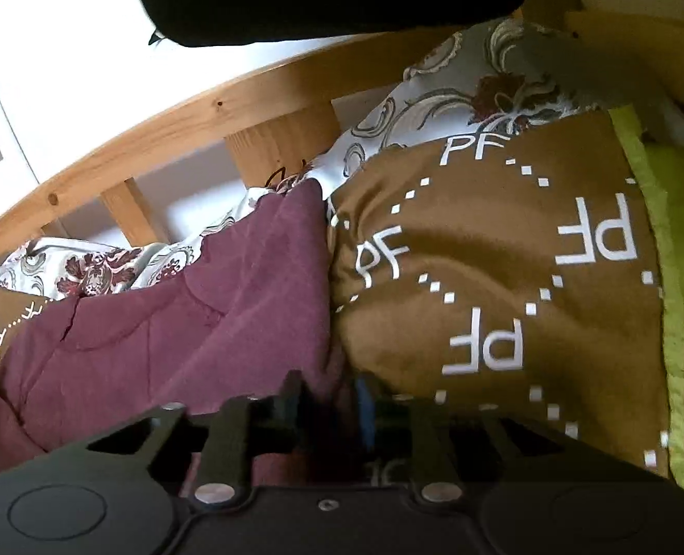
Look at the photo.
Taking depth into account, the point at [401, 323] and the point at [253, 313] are 80 mm apart.
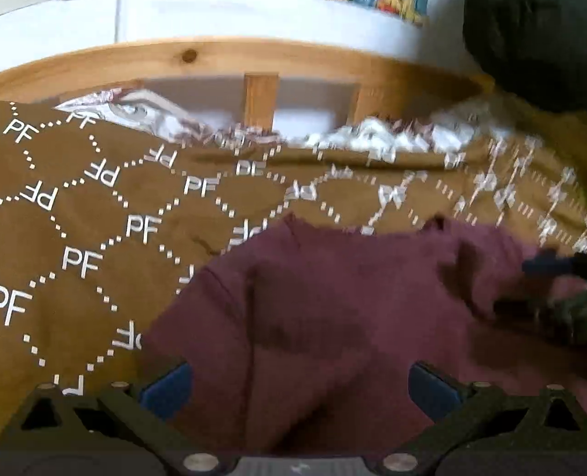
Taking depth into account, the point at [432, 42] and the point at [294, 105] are 344 mm apart.
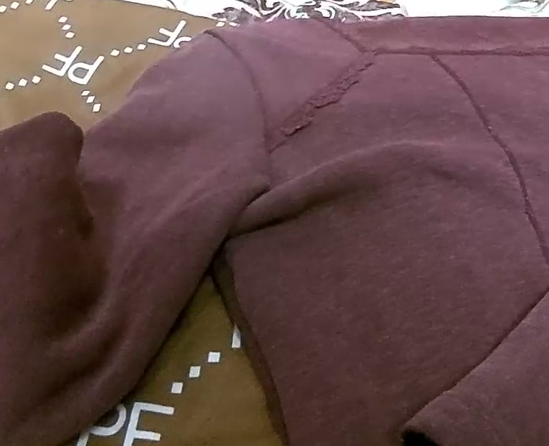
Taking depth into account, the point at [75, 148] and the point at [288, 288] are 104 mm apart.
